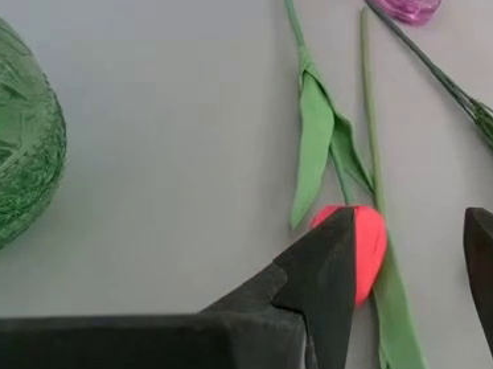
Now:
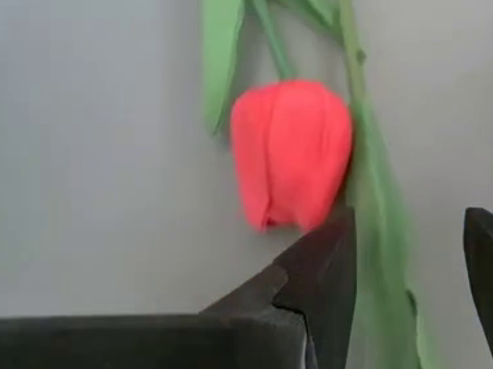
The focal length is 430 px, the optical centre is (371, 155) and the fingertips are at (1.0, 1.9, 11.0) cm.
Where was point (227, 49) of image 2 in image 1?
[317, 176]
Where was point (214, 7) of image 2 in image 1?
[312, 151]
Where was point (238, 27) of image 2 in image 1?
[323, 167]
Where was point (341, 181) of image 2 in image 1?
[375, 278]
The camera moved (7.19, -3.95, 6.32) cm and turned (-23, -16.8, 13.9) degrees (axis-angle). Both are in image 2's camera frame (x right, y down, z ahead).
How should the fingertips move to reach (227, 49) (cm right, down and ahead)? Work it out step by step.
Match in image 1: (317, 176)
Lens distortion: small
Without the rotation = (317, 176) rotated by (23, 16.8, -13.9) degrees = (430, -6)
Disparity in x = 430 − 227 = 203 px
Pixels from centre = 430 − 371 = 59 px
Depth = (focal length × move right − pixels from centre × move ahead) ÷ disparity = (430 × 7.19 − 59 × 6.32) ÷ 203 = (3091.7 − 372.88) ÷ 203 = 2718.82 ÷ 203 = 13.4 cm
Right of the camera = (x − centre x) × depth ÷ focal length = (227 − 371) × 13.4 ÷ 430 = -4.5 cm
Down from the camera = (y − centre y) × depth ÷ focal length = (49 − 155) × 13.4 ÷ 430 = -3.3 cm
Offset = (right, down, depth) − fingertips = (-4.5, -3.3, 13.4) − (1.0, 1.9, 11.0) = (-5.5, -5.2, 2.4) cm
Between the fingers? no
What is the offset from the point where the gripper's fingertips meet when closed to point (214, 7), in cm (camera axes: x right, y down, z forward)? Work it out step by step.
Match in image 1: (312, 151)
Lens distortion: small
Without the rotation = (312, 151) rotated by (23, 16.8, -13.9) degrees = (418, -32)
Disparity in x = 418 − 214 = 204 px
Pixels from centre = 418 − 371 = 47 px
Depth = (focal length × move right − pixels from centre × move ahead) ÷ disparity = (430 × 7.19 − 47 × 6.32) ÷ 204 = (3091.7 − 297.04) ÷ 204 = 2794.66 ÷ 204 = 13.7 cm
Right of the camera = (x − centre x) × depth ÷ focal length = (214 − 371) × 13.7 ÷ 430 = -5.0 cm
Down from the camera = (y − centre y) × depth ÷ focal length = (7 − 155) × 13.7 ÷ 430 = -4.7 cm
Offset = (right, down, depth) − fingertips = (-5.0, -4.7, 13.7) − (1.0, 1.9, 11.0) = (-6.0, -6.6, 2.7) cm
Between the fingers? no
